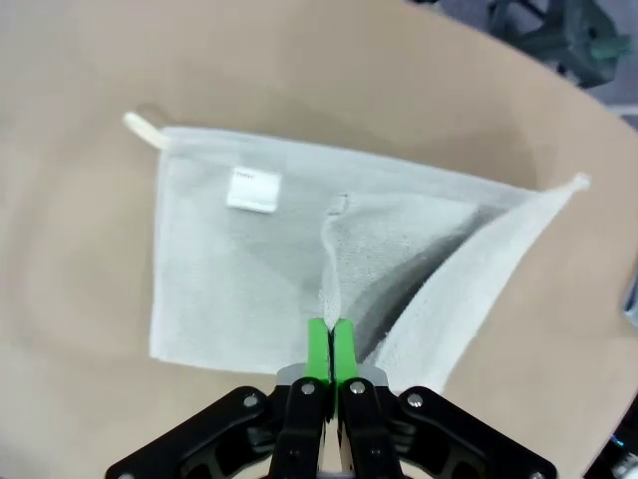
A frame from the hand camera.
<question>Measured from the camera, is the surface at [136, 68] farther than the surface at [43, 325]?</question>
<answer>no</answer>
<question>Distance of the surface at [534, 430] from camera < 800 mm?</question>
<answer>yes</answer>
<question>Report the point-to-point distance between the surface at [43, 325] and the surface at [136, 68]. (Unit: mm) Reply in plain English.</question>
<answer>Going straight from the surface at [43, 325] to the surface at [136, 68] covers 218 mm.</answer>
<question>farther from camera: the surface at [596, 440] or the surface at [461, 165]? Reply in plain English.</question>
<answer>Measured from the camera, the farther of the surface at [596, 440] and the surface at [461, 165] is the surface at [596, 440].</answer>
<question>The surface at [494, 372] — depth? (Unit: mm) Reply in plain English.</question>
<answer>The surface at [494, 372] has a depth from the camera of 321 mm.</answer>
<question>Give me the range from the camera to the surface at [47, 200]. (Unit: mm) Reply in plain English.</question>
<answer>The surface at [47, 200] appears at a camera distance of 212 mm.</answer>
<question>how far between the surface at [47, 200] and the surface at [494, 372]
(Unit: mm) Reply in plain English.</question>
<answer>The vector from the surface at [47, 200] to the surface at [494, 372] has a length of 424 mm.</answer>
